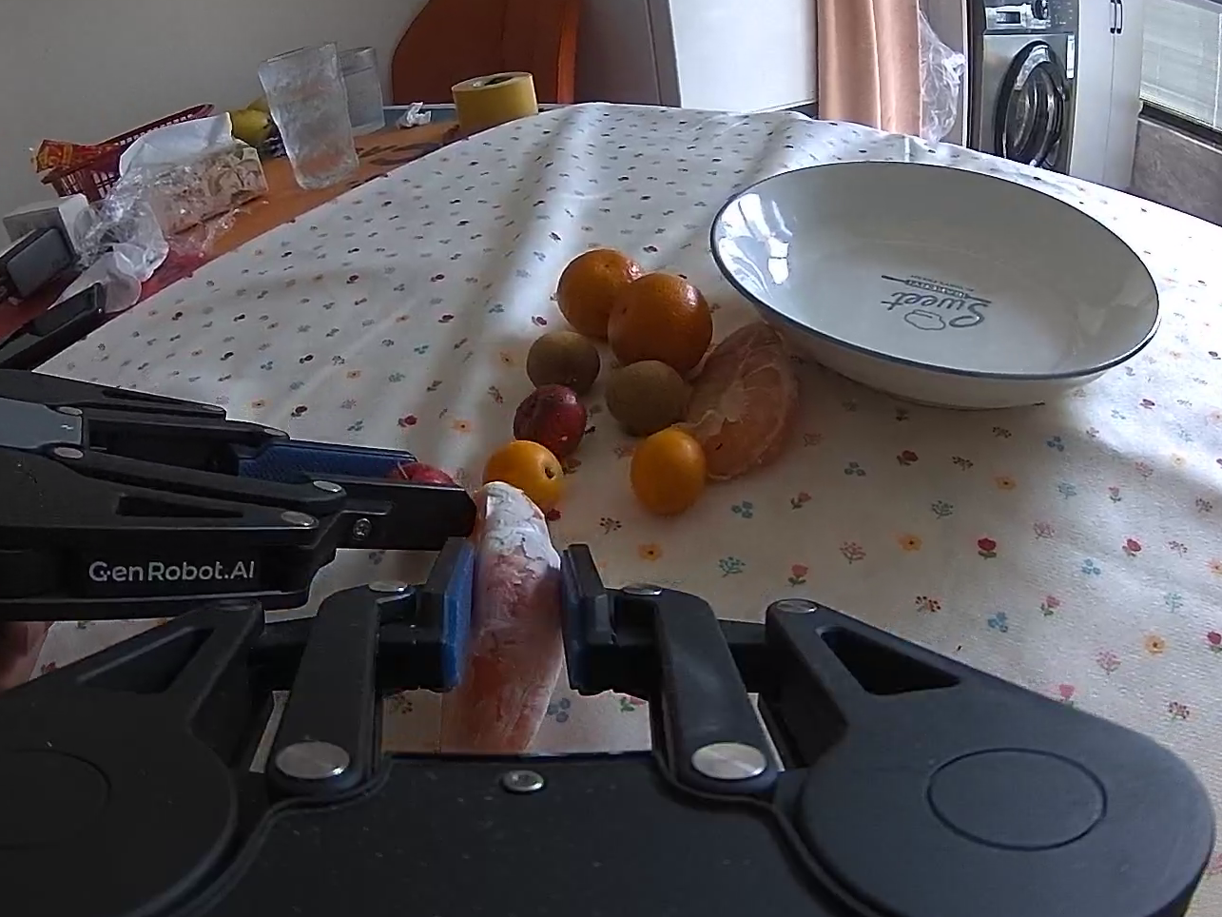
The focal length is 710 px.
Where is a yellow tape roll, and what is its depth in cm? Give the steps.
Pixel: (494, 101)
Opposite edges: (455, 110), (535, 90)
Size in the image = sqrt((535 - 455)^2 + (110 - 90)^2) = 82 px
Physical size: about 7.9 cm
Distance from the camera = focal length * physical size / size in the image = 710 * 7.9 / 82 = 68.4 cm
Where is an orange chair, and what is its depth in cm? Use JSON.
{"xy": [493, 29], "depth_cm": 125.9}
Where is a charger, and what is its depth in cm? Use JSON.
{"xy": [36, 253], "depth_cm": 53.0}
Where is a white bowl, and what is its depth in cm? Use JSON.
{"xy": [835, 205], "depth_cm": 34.0}
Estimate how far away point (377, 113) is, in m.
0.796
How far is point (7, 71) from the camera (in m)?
1.035
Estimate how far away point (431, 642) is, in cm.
8.8
